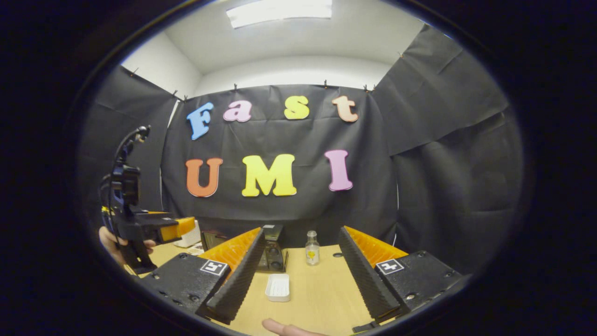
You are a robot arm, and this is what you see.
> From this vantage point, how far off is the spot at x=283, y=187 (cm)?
Roughly 94.4 centimeters from the viewpoint.
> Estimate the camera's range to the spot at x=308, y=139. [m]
Around 1.025 meters.
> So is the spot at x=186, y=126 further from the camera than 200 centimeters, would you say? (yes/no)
no
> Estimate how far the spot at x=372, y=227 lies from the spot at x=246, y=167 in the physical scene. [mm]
roughly 994 millimeters
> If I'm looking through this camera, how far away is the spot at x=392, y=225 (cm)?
Approximately 87.9 centimeters.
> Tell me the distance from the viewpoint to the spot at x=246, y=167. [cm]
The depth is 95.5 centimeters.
